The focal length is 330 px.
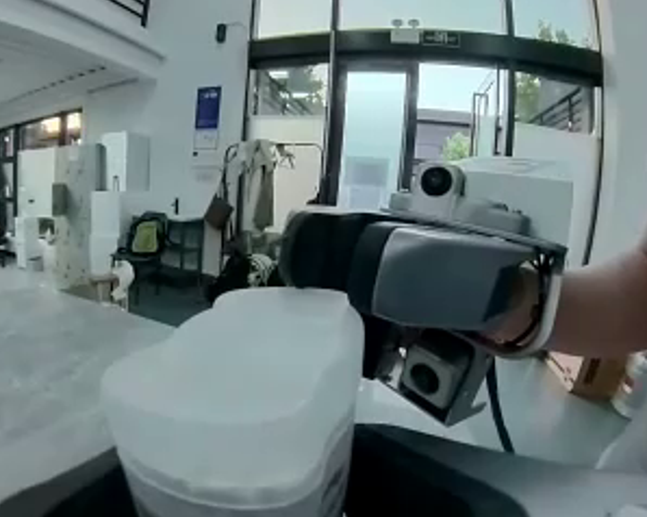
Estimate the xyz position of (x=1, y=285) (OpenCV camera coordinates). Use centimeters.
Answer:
(-400.8, 32.8, 287.8)

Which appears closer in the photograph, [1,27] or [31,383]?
[31,383]

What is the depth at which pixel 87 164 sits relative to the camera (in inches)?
119.92

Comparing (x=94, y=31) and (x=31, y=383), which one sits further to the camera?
(x=94, y=31)

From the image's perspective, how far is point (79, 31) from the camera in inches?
82.87

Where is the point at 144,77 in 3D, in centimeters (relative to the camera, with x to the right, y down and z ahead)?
(-197.0, -214.7, 313.3)

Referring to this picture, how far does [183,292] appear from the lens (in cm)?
323.9

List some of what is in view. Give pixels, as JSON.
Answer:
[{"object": "frosted white lid", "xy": [239, 387]}]

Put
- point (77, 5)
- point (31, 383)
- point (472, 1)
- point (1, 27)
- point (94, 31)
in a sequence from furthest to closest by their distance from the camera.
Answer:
point (472, 1) > point (94, 31) > point (77, 5) > point (1, 27) > point (31, 383)

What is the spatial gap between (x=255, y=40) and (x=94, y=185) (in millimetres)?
2420

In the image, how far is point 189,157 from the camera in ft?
10.841

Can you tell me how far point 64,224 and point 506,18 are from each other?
211.17 inches

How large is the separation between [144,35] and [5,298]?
3.546 meters

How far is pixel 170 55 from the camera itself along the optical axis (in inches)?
124.37

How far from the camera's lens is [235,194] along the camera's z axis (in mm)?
3258

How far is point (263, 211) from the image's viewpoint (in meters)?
2.928

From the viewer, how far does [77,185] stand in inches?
122.30

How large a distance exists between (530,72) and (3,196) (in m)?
7.924
